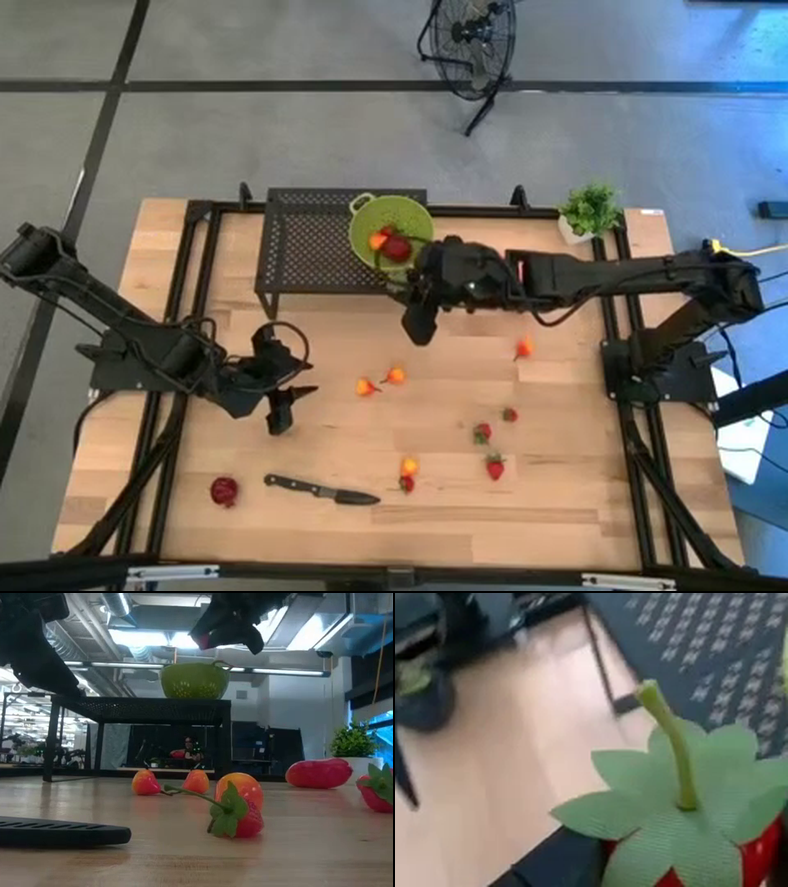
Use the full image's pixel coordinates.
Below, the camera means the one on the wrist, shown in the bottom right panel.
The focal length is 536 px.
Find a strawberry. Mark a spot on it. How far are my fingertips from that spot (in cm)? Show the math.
Where the fingertips would meet: pixel (692, 827), depth ≈ 10.9 cm
Strawberry: pixel (683, 838), depth ≈ 8.9 cm
Ahead = object depth − fingertip depth = 8.9 − 10.9 = -2.0 cm
Right of the fingertips ≈ -0.3 cm
Down from the fingertips ≈ -0.2 cm
Straight-line distance = √(ahead² + right² + down²) = √((-2.0)² + (-0.3)² + (-0.2)²) = 2.0 cm
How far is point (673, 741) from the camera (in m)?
0.091
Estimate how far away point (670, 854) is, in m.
0.088
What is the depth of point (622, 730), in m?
0.442
